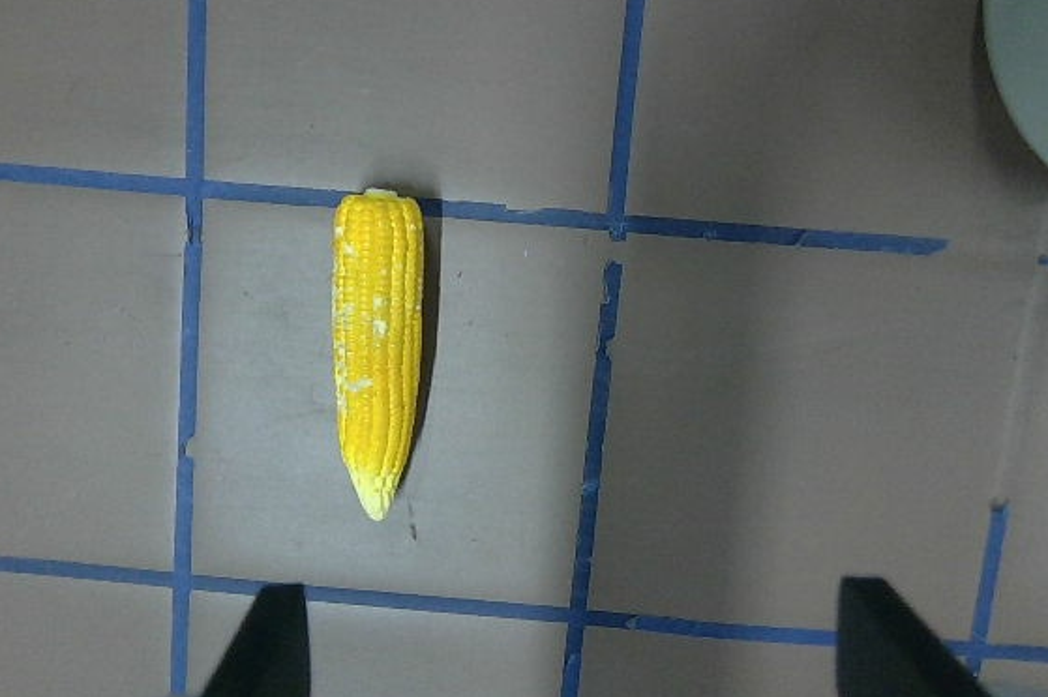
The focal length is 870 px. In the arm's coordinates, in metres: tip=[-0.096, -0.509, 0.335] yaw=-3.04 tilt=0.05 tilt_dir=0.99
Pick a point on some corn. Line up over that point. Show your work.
Corn: at (377, 225)
Spot straight below the gripper: (537, 306)
Gap right in the image ≈ -0.085 m
Gap up in the image ≈ 0.049 m
Image right, in the arm's axes = (cos(yaw), sin(yaw)) = (cos(-3.04), sin(-3.04)) = (-0.995, -0.101)
Image up, in the arm's axes = (-sin(yaw), cos(yaw)) = (0.101, -0.995)
Move = gap right × image right + gap up × image up = -0.085 × (-0.995, -0.101) + 0.049 × (0.101, -0.995) = (0.090, -0.040) m
Target = tip + move = (-0.096, -0.509) + (0.090, -0.040) = (-0.006, -0.549) m
Distance to move = √(0.090² + (-0.040)²) = 0.098 m
Lined up to begin with (within 0.02 m)? 0.098 ≥ 0.02, so no
